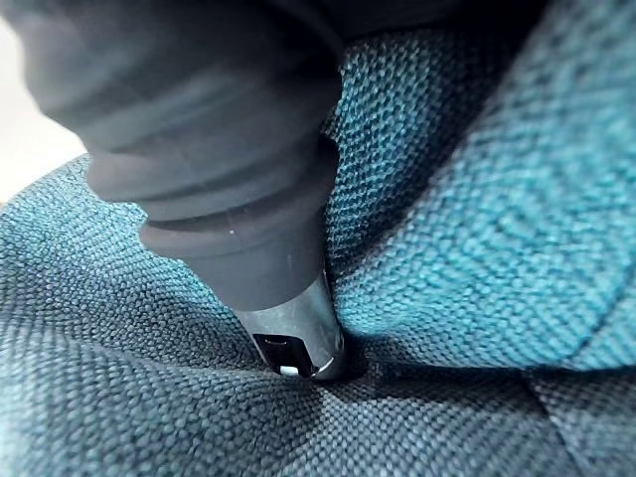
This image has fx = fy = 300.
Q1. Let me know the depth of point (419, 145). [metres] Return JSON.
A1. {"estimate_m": 0.054}

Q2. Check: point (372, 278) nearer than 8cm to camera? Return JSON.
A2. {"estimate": true}

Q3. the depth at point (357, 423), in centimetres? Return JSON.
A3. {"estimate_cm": 6.4}

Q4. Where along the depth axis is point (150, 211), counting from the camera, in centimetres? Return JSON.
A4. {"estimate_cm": 5.2}

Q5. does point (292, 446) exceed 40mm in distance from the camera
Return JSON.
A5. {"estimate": true}

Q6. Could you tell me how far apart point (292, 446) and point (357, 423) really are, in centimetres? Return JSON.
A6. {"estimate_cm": 1.4}

